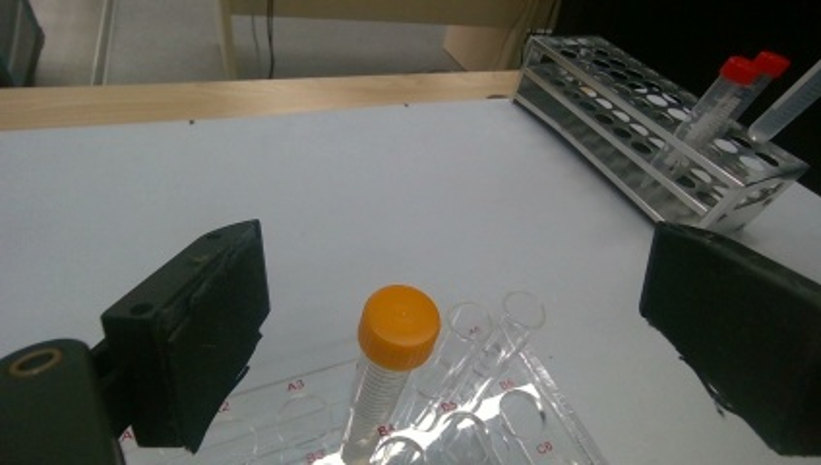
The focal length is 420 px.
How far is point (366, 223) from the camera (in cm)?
30.2
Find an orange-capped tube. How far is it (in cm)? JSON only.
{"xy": [399, 324], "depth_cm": 10.8}
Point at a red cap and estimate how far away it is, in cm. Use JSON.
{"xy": [771, 62], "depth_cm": 31.3}
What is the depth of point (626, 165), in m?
0.38
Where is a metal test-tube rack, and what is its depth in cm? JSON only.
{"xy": [707, 190], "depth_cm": 32.1}
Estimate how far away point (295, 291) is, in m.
0.25
